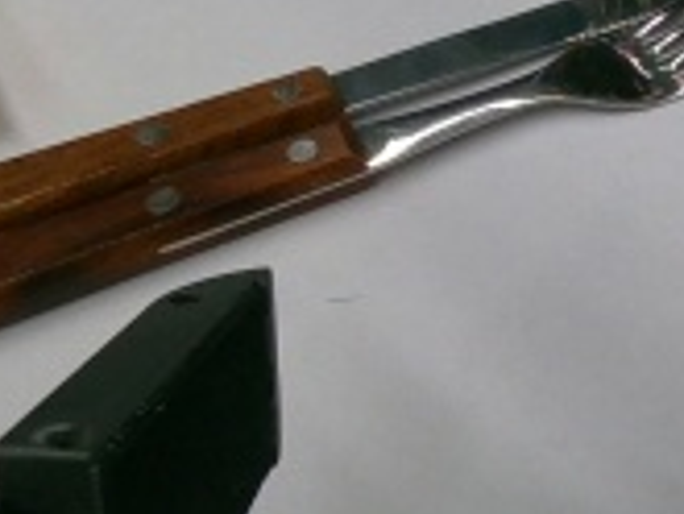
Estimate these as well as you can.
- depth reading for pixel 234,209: 6.7in
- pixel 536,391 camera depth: 5.5in
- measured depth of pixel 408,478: 5.3in
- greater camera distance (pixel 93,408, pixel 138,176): pixel 138,176
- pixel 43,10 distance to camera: 9.4in
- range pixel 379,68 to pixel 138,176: 2.1in
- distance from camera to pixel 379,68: 7.5in
